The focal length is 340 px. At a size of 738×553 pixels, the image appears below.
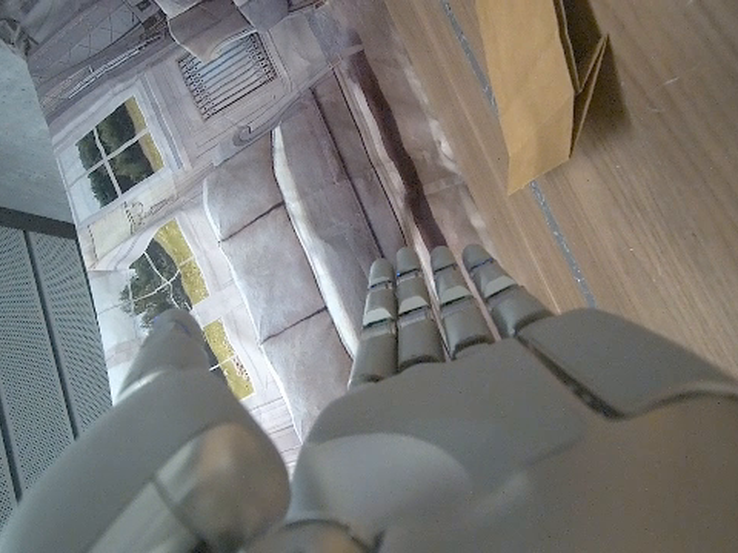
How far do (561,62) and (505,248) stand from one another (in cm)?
36.9

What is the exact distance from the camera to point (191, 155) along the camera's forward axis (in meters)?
0.77

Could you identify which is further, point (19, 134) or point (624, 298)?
point (19, 134)

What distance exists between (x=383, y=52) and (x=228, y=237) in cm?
43.1

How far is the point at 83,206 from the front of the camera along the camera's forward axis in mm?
814

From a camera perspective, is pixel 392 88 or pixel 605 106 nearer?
pixel 605 106

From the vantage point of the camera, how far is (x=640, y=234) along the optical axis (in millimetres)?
204

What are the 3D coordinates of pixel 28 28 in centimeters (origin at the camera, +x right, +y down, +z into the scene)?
(-82.9, -55.6, 88.7)

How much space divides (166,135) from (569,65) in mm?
834

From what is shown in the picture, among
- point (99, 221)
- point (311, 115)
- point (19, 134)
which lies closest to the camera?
point (311, 115)

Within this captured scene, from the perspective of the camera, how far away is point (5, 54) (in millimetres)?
930

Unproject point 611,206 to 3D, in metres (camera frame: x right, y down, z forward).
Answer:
(0.161, -0.043, 0.222)

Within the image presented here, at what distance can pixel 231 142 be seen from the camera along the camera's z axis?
0.74m

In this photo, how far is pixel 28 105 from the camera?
1057 mm

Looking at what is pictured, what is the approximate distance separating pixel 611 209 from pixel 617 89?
0.07 meters

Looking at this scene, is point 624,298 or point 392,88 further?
point 392,88

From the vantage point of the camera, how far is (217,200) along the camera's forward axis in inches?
25.34

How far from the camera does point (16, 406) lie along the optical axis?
3.750 ft

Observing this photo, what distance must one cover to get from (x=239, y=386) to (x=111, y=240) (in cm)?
43.3

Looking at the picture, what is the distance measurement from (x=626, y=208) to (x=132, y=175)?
0.91 meters

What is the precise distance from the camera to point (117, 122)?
806 mm

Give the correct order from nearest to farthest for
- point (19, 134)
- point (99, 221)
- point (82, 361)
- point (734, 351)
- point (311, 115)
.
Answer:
point (734, 351) → point (311, 115) → point (99, 221) → point (19, 134) → point (82, 361)

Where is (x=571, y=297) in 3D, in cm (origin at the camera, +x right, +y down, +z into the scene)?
(20.9, 2.0, 34.4)
